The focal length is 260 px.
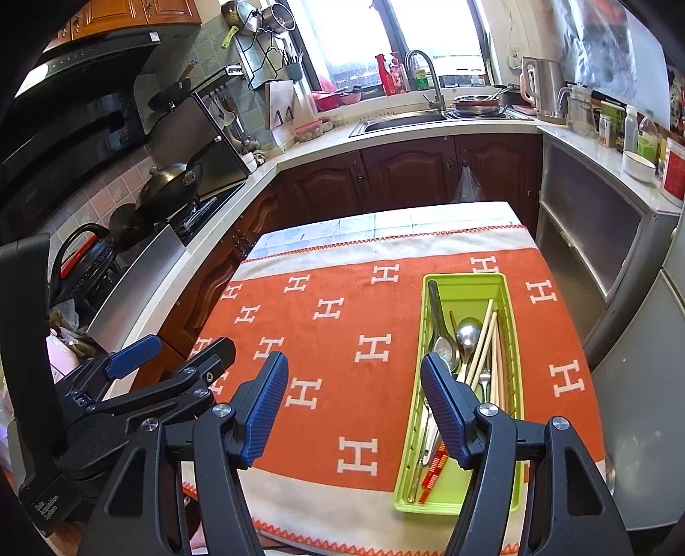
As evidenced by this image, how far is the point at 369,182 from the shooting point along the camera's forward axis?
39.02 inches

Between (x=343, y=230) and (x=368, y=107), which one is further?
(x=368, y=107)

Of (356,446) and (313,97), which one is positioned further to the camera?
(313,97)

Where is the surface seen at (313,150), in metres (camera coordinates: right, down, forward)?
(-0.165, -0.578, 0.934)

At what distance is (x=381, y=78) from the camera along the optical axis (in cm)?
106.5

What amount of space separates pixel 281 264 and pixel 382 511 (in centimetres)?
51.0

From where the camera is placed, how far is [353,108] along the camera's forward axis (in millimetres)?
1202

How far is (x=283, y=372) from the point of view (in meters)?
0.112

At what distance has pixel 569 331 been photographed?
275mm

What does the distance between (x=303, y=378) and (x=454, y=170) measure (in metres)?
0.938

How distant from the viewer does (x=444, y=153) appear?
0.856 metres

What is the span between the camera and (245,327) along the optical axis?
0.458 metres

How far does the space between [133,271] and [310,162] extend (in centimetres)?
77.8

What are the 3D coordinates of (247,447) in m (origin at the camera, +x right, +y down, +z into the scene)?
(-0.033, 0.048, 0.067)

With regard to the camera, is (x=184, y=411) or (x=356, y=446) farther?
(x=356, y=446)

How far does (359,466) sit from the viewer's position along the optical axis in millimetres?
249

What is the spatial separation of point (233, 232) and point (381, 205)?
608mm
